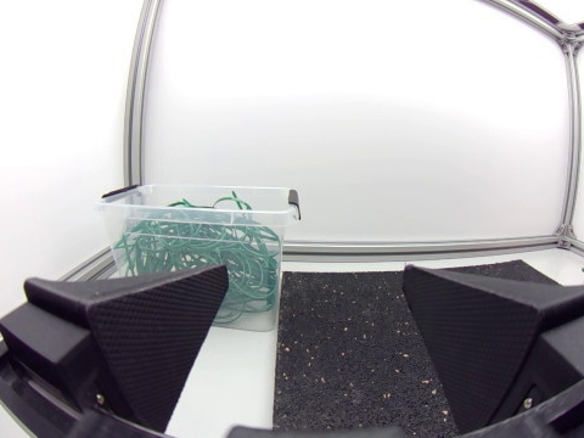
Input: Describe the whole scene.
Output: The inside of a white-walled enclosure with a metal frame is seen from a gripper whose two black fingers are in the foreground. On the left is a see-through plastic container holding a tangle of thin green strands. A black mat with light flecks lies to the right of it on a white surface.
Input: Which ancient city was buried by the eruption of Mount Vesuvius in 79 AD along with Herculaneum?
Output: Pompeii
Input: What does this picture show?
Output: It shows a view between two black gripper fingers of a clear plastic tub full of tangled green strands beside a dark speckled mat.
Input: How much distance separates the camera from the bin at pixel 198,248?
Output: 322 millimetres
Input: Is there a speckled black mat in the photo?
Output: Yes, there is.
